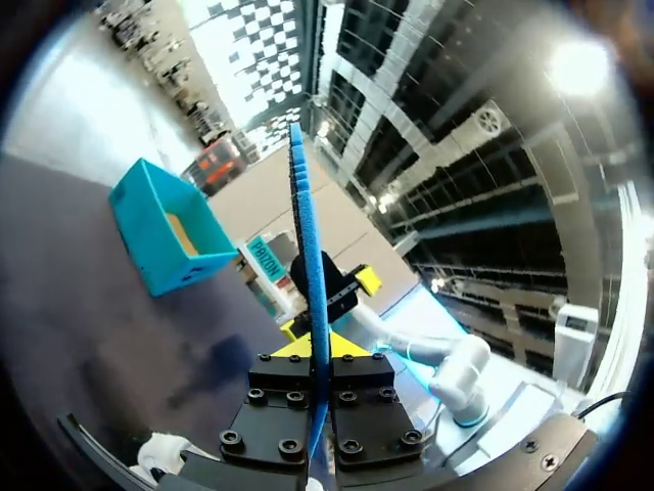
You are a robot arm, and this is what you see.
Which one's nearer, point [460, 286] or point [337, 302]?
point [337, 302]

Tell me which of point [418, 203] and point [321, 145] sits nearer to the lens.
point [418, 203]

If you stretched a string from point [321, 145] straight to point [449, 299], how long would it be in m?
7.18

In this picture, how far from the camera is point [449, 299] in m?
6.54

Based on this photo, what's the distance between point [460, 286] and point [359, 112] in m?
6.10

